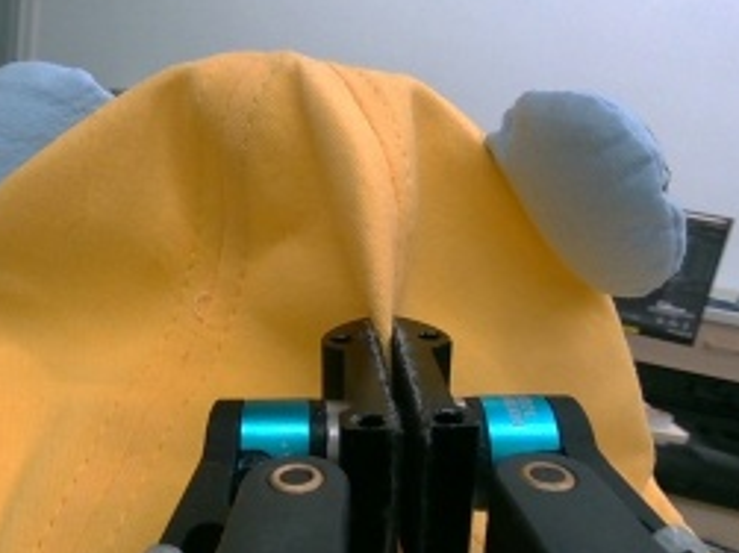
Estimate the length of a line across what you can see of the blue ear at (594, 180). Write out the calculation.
True span ≈ 5.6 cm
Endpoints: (525, 94), (671, 276)
Apparent span = √((671 − 525)² + (276 − 94)²) = 233 px
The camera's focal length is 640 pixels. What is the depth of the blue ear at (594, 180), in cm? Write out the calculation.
Distance from the camera = focal length × true span / apparent span = 640 × 5.6 / 233 = 15.4 cm
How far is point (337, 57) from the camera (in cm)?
296.0
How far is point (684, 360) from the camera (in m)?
2.244
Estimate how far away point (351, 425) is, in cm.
8.3
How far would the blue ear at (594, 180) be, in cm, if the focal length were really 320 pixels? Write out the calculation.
Distance from the camera = focal length × true span / apparent span = 320 × 5.6 / 233 = 7.7 cm
